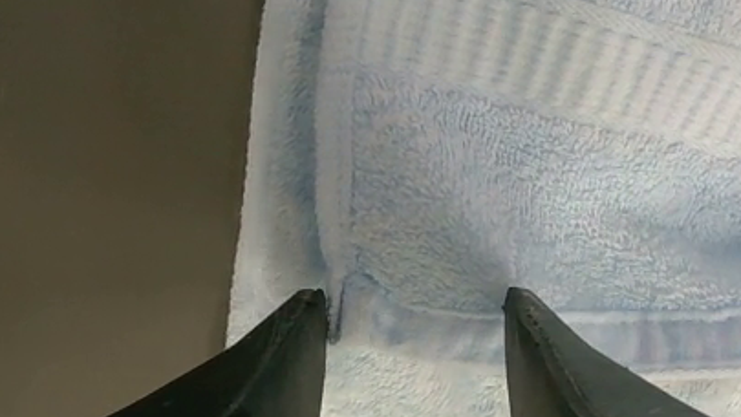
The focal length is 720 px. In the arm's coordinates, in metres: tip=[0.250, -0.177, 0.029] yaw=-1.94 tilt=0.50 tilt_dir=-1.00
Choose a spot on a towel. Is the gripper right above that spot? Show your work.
Towel: at (624, 48)
Spot straight below the gripper: (390, 266)
Gap right in the image ≈ 0.052 m
Gap up in the image ≈ 0.047 m
Image right, in the arm's axes = (cos(yaw), sin(yaw)) = (cos(-1.94), sin(-1.94)) = (-0.361, -0.933)
Image up, in the arm's axes = (-sin(yaw), cos(yaw)) = (0.933, -0.361)
Move = gap right × image right + gap up × image up = 0.052 × (-0.361, -0.933) + 0.047 × (0.933, -0.361) = (0.025, -0.065) m
Goal = tip + move = (0.250, -0.177) + (0.025, -0.065) = (0.275, -0.242) m
Length of the move = √(0.025² + (-0.065)²) = 0.070 m
Lined up (within 0.02 m)? 0.070 ≥ 0.02, so no
